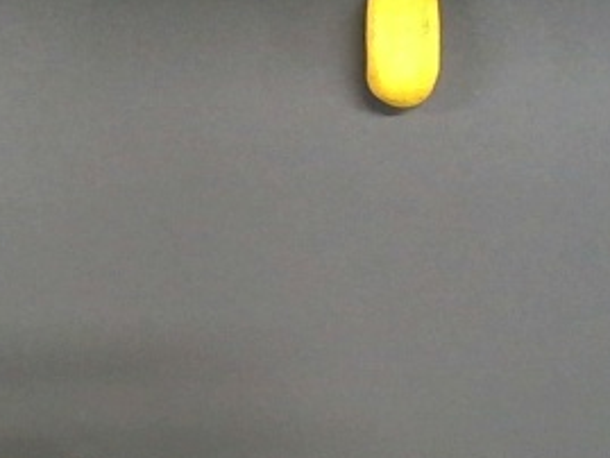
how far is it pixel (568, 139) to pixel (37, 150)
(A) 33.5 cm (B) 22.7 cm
A
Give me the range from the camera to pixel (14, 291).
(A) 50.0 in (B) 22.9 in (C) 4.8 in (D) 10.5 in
B
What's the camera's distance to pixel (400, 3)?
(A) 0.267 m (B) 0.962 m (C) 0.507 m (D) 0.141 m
C
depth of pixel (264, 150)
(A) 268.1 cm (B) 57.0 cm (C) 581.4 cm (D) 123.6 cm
B
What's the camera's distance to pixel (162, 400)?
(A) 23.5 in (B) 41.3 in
A
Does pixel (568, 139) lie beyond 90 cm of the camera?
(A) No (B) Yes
A
